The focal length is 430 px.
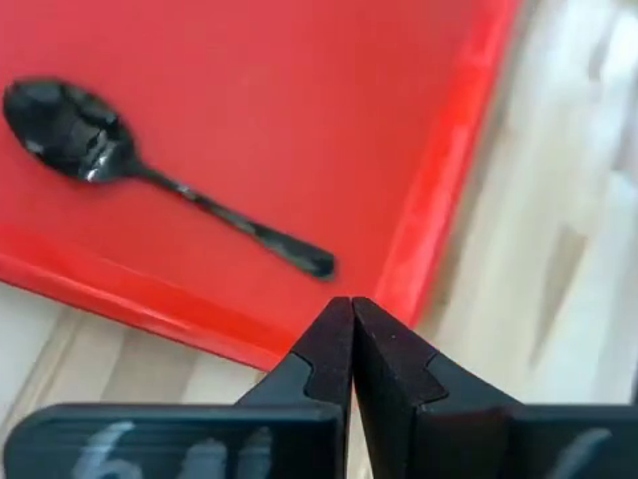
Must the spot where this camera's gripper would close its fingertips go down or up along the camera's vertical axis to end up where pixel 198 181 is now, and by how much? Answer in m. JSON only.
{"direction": "up", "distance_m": 0.049}

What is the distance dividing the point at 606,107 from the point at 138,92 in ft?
1.200

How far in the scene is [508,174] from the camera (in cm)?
30.9

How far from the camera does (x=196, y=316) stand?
20.7 cm

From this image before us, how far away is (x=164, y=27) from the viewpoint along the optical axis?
214 mm

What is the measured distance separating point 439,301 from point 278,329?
11.0cm

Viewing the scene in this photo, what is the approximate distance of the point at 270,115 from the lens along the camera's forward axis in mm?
235

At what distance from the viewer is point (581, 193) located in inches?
13.48

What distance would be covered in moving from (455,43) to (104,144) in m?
0.233

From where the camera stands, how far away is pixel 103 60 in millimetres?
201

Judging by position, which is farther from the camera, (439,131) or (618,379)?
(618,379)

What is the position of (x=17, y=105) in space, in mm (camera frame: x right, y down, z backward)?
(-125, -56, -177)

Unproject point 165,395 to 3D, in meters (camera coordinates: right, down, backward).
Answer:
(-0.074, 0.076, -0.206)

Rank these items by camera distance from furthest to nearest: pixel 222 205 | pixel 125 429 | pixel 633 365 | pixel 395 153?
pixel 633 365
pixel 395 153
pixel 222 205
pixel 125 429

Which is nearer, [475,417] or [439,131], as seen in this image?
[475,417]

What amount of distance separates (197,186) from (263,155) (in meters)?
0.040

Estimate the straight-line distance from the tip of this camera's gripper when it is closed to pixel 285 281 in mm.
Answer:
128

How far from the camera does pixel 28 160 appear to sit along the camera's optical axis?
0.187 m

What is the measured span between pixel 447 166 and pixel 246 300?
146 mm

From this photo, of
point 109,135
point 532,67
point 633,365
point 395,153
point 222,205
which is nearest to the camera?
point 109,135

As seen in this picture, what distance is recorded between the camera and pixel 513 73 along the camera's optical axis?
12.47 inches

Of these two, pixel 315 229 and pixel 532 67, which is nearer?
pixel 315 229

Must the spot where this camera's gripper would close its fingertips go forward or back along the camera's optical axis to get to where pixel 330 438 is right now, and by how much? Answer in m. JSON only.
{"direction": "back", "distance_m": 0.074}

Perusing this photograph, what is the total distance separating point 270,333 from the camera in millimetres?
229

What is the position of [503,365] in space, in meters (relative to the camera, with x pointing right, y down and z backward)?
(0.128, 0.088, -0.299)

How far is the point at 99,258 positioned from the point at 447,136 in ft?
0.703

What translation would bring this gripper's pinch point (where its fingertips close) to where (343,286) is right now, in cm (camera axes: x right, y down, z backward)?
(0.5, 0.7, -14.0)
